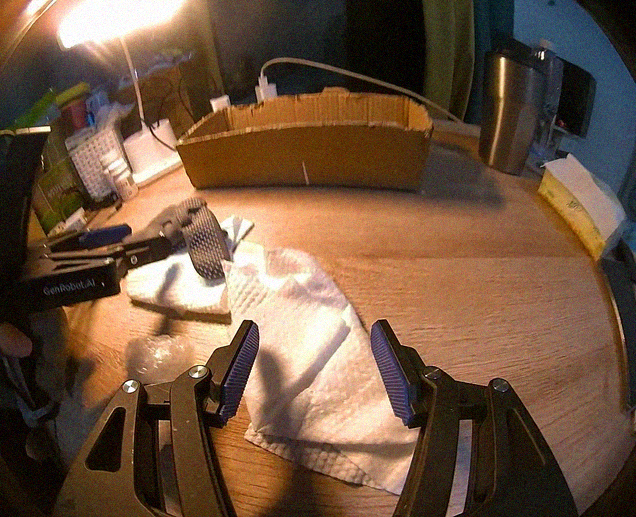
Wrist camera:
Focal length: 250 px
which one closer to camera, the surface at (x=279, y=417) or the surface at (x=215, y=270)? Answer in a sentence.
In the comparison between the surface at (x=279, y=417) and the surface at (x=215, y=270), the closer to the camera is the surface at (x=279, y=417).

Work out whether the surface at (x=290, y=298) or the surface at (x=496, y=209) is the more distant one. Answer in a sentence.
Of the two, the surface at (x=290, y=298) and the surface at (x=496, y=209), the farther is the surface at (x=496, y=209).

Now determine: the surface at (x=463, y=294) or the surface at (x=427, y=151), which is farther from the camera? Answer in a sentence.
Depth comparison of the surface at (x=463, y=294) and the surface at (x=427, y=151): the farther is the surface at (x=427, y=151).

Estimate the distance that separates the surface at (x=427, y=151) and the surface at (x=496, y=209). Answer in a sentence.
The surface at (x=427, y=151) and the surface at (x=496, y=209) are 9.7 cm apart.

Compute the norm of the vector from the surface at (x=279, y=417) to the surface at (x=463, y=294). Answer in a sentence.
The 3D distance between the surface at (x=279, y=417) and the surface at (x=463, y=294) comes to 13.5 cm.

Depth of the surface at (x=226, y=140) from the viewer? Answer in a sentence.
The distance from the camera to the surface at (x=226, y=140) comes out to 20.0 cm.

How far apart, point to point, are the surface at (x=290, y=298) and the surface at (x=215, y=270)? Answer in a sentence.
The Euclidean distance from the surface at (x=290, y=298) to the surface at (x=215, y=270) measures 6.1 cm.

